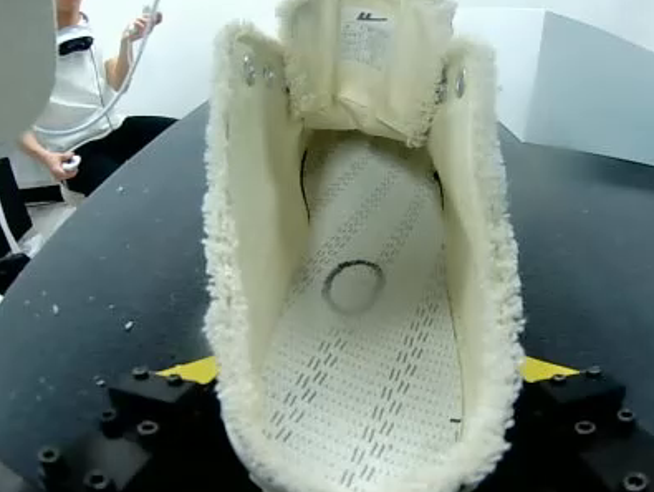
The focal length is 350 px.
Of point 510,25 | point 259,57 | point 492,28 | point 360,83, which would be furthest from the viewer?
point 492,28

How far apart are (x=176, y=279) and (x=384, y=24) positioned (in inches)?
5.93

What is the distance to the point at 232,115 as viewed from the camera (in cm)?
9.6

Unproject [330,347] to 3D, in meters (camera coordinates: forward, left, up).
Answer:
(0.115, -0.001, -0.034)

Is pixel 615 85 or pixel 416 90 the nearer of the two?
pixel 416 90

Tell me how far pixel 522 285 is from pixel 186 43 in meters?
1.536

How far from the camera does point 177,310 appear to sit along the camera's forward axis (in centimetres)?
13.9

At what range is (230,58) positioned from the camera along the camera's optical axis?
0.315ft

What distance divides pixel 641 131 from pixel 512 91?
17.5 cm

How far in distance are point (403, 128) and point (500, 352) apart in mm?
119

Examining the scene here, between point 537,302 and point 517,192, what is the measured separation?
0.109 m

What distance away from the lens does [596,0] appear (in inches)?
34.27

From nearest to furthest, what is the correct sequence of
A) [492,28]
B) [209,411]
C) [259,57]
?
[209,411] < [259,57] < [492,28]

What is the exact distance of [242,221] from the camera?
99 mm

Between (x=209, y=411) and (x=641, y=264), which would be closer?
(x=209, y=411)

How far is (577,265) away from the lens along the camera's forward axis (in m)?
0.153

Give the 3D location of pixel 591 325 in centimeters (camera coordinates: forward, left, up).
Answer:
(12.0, -11.7, -3.7)

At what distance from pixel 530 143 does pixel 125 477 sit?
382 mm

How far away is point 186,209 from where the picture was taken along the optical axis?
0.205 metres

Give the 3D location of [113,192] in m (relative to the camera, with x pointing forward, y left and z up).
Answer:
(0.230, 0.166, 0.038)

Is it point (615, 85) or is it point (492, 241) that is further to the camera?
point (615, 85)

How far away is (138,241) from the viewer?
0.180 meters

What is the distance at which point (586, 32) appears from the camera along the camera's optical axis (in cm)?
21.8
